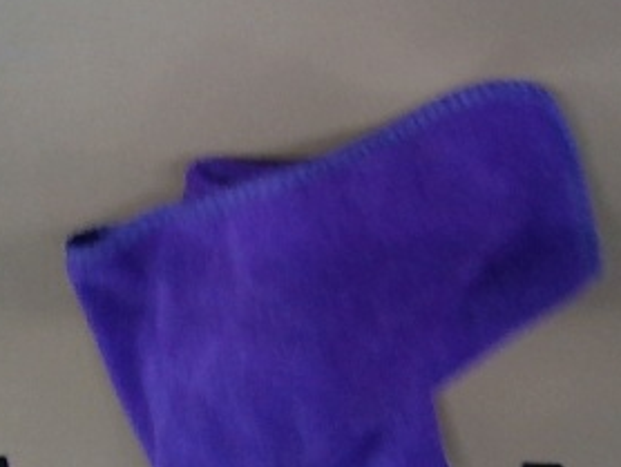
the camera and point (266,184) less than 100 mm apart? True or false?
false
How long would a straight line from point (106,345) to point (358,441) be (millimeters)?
91 mm
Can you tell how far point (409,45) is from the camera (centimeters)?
26.0 cm
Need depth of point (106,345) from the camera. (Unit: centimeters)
29.9 cm
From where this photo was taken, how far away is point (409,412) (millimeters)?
297 mm
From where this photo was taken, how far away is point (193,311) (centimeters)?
28.0 cm
